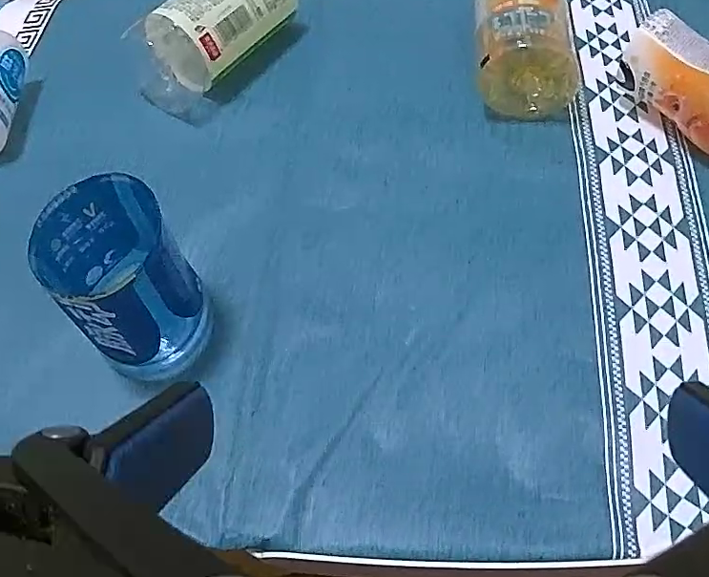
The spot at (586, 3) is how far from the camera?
About 449 mm.

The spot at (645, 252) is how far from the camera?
About 349 mm.

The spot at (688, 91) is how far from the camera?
About 346 mm.

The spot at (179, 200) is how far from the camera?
About 397 mm.

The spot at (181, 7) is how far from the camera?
About 390 mm.

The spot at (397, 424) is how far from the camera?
About 320 mm.

